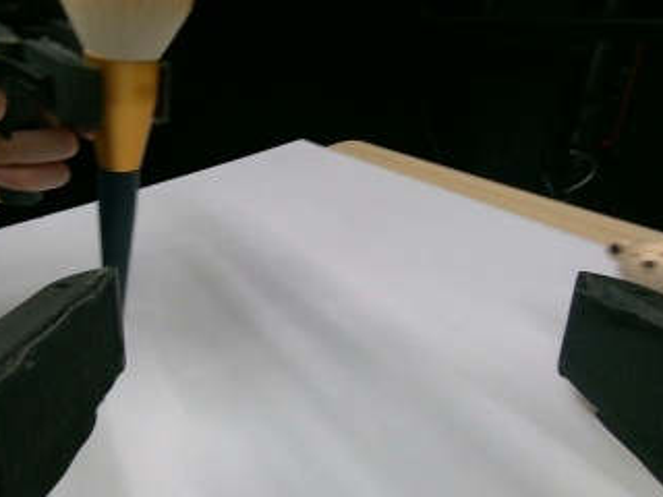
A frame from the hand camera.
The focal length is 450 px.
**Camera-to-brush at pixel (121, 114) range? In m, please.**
0.17 meters.

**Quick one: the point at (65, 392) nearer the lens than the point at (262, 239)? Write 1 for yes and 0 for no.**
1

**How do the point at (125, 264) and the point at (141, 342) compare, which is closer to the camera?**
The point at (125, 264).

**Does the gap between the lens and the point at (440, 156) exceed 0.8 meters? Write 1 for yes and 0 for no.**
1

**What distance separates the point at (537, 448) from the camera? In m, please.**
0.23 meters.

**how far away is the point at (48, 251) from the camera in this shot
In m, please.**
0.43 meters.

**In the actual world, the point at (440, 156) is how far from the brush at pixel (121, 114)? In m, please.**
1.45 meters.

